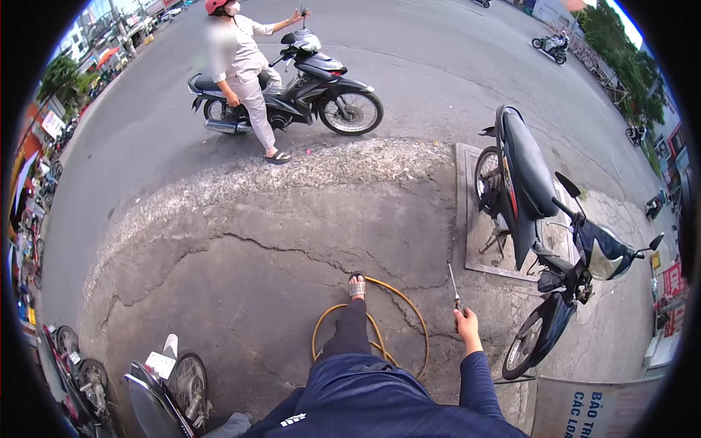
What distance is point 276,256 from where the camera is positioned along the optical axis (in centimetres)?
150.2

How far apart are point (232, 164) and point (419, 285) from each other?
6.100 feet

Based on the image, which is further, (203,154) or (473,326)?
(203,154)

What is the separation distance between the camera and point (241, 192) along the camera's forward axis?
1638 millimetres

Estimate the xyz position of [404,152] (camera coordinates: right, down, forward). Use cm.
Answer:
(46.3, -65.4, 190.4)

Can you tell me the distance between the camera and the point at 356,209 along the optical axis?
5.384 feet

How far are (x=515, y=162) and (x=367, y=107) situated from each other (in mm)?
1259

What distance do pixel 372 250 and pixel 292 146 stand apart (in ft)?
3.925

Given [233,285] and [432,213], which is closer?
[233,285]

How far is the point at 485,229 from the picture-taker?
160.5 centimetres

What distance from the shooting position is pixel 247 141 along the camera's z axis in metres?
1.992

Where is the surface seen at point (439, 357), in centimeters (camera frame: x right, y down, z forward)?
(56.9, 86.3, 121.3)

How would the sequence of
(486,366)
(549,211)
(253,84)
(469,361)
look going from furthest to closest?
(253,84) > (549,211) > (469,361) > (486,366)

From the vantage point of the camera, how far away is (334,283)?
1414 millimetres

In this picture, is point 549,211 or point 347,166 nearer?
point 549,211

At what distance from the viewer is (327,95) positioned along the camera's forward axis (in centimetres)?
150.4

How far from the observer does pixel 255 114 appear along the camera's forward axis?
1.445 metres

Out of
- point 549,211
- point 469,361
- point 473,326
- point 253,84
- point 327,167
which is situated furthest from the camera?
point 327,167

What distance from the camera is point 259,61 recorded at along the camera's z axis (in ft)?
4.086

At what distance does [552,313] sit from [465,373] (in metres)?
0.774

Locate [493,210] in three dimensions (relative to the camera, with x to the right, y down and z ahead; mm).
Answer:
(948, -105, 1300)

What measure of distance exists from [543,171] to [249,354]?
2.157 m

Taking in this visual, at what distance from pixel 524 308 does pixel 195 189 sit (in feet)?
9.829
